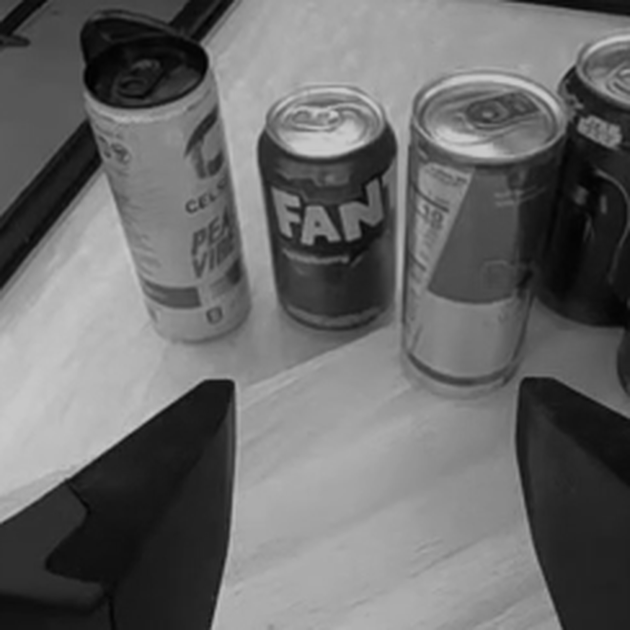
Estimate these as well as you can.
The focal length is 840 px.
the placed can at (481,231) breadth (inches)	2
